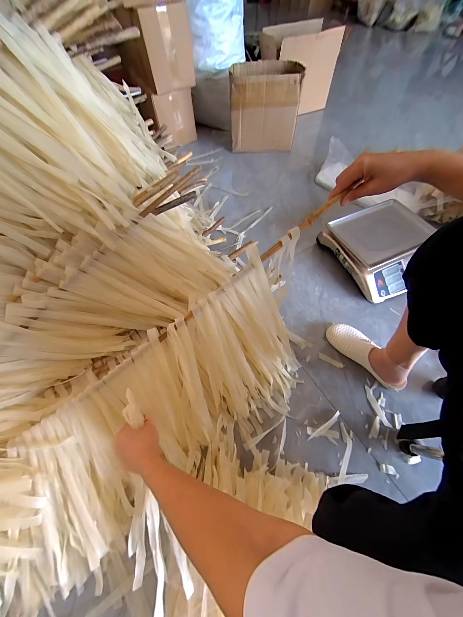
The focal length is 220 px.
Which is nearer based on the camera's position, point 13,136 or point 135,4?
point 13,136

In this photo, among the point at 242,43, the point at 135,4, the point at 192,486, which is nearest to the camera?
the point at 192,486

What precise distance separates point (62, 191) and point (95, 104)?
237 millimetres

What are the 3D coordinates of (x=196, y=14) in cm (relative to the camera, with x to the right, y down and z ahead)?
(-17.0, -142.2, 108.1)

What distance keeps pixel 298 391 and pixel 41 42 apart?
3.237 ft

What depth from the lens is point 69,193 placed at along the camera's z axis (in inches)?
19.04

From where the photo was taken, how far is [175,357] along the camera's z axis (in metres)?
0.456

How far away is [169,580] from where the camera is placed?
1.332 ft

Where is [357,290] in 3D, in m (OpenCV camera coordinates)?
(0.451, -0.065, 0.804)

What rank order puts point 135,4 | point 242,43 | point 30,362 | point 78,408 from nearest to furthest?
1. point 78,408
2. point 30,362
3. point 135,4
4. point 242,43

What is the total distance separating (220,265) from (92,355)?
0.414m

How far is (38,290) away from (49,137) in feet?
1.079

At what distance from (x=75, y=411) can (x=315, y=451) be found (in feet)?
1.842

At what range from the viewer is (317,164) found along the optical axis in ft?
4.385

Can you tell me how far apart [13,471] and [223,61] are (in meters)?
1.794

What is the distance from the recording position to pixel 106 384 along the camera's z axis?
441mm

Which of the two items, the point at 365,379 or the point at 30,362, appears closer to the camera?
the point at 30,362

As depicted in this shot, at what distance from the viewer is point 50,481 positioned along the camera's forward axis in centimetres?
43.3

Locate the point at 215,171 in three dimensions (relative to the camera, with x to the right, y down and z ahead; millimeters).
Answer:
(-86, -741, 1210)

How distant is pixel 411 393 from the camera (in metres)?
0.648

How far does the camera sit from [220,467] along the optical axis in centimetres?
48.0

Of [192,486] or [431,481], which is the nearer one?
[192,486]

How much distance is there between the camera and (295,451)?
572mm
